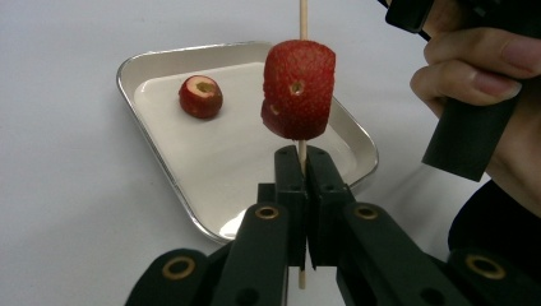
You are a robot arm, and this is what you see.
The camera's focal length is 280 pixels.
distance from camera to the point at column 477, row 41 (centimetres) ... 10.0
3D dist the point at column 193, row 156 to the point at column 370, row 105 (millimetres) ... 192
